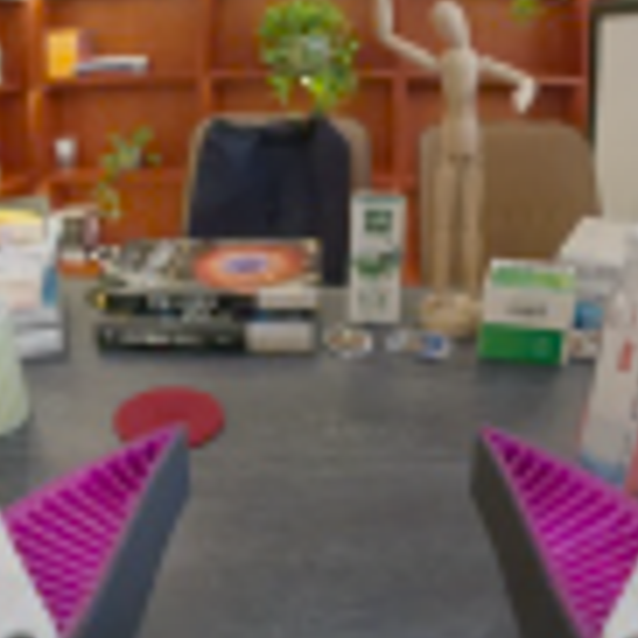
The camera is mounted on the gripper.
(1) From this vantage point, how far off is the surface at (x=66, y=115) in m? Reply in plain English.
Solution: Looks like 2.60 m.
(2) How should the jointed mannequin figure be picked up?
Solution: Gently, by its body rather than its thin arms.
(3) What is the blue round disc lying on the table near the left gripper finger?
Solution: The round disc there is red, not blue.
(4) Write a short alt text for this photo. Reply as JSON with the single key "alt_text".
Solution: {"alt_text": "A gripper's view of a grey table with boxes, books and a mannequin figure, with chairs and shelves behind."}
